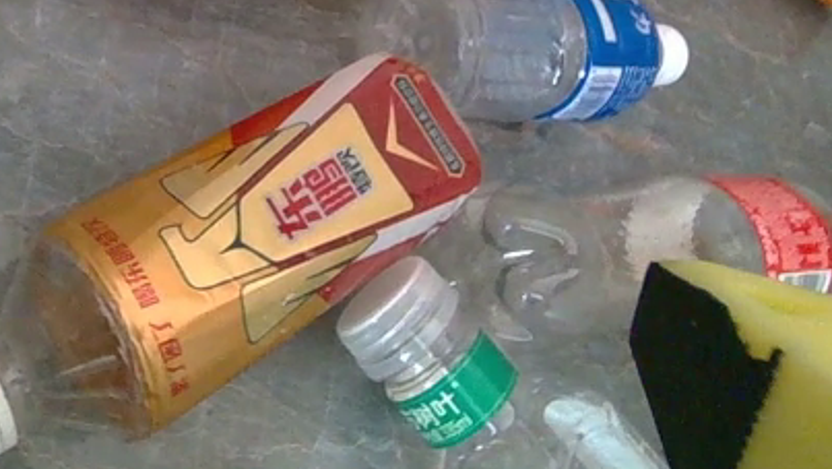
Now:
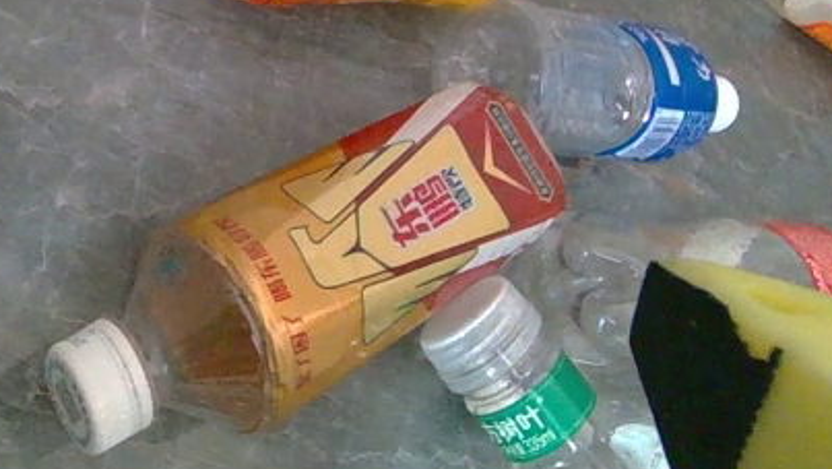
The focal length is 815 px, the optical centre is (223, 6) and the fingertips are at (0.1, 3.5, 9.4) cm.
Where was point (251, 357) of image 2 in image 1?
[121, 367]
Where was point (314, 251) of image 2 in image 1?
[188, 250]
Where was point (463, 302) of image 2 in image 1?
[379, 285]
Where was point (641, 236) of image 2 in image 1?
[569, 205]
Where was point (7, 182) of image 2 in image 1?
out of view
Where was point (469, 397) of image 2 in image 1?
[387, 383]
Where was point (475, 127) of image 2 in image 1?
[378, 103]
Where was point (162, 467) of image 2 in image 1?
out of view
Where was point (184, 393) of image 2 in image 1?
[58, 406]
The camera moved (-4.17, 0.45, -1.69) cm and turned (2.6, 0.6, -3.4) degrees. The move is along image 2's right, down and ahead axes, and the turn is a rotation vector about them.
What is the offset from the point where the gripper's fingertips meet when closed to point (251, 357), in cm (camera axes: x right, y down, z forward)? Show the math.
Match in image 1: (121, 367)
Lens distortion: small
Corrected for the turn = (121, 367) rotated by (-2.6, -0.6, 3.4) degrees = (87, 406)
Disparity in x = 87 - 251 = -164 px
Pixels from centre = 87 - 223 = -136 px
Depth = (focal length × move right - pixels from centre × move ahead) / disparity = (815 × (-4.17) - (-136) × (-1.69)) / (-164) = (-3398.55 - 229.84) / (-164) = -3628.39 / (-164) = 22.1 cm
Right of the camera = (x - centre x) × depth / focal length = (251 - 223) × 22.1 / 815 = 0.8 cm
Down from the camera = (y - centre y) × depth / focal length = (357 - 6) × 22.1 / 815 = 9.5 cm
Offset = (right, down, depth) - fingertips = (0.8, 9.5, 22.1) - (0.1, 3.5, 9.4) = (0.7, 6.0, 12.7) cm
Is that point where the fingertips would close? no
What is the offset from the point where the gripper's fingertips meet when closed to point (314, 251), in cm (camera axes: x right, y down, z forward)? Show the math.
Match in image 1: (188, 250)
Lens distortion: small
Corrected for the turn = (188, 250) rotated by (-2.6, -0.6, 3.4) degrees = (163, 288)
Disparity in x = 163 - 314 = -151 px
Pixels from centre = 163 - 223 = -60 px
Depth = (focal length × move right - pixels from centre × move ahead) / disparity = (815 × (-4.17) - (-60) × (-1.69)) / (-151) = (-3398.55 - 101.4) / (-151) = -3499.95 / (-151) = 23.2 cm
Right of the camera = (x - centre x) × depth / focal length = (314 - 223) × 23.2 / 815 = 2.6 cm
Down from the camera = (y - centre y) × depth / focal length = (251 - 6) × 23.2 / 815 = 7.0 cm
Offset = (right, down, depth) - fingertips = (2.6, 7.0, 23.2) - (0.1, 3.5, 9.4) = (2.5, 3.5, 13.8) cm
Is that point where the fingertips would close? no
